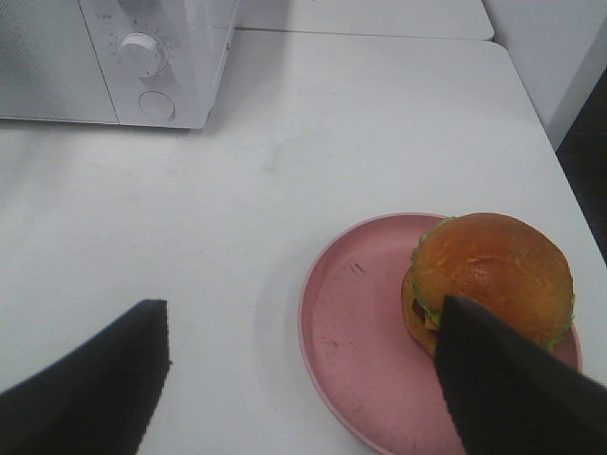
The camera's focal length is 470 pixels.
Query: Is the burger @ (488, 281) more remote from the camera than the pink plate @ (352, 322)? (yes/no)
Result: No.
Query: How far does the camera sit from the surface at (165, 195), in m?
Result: 0.473
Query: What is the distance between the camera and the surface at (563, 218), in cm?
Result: 46.9
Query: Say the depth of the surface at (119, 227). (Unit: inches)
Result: 17.5
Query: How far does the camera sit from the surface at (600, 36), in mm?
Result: 496
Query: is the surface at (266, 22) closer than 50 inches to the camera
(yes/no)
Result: Yes.
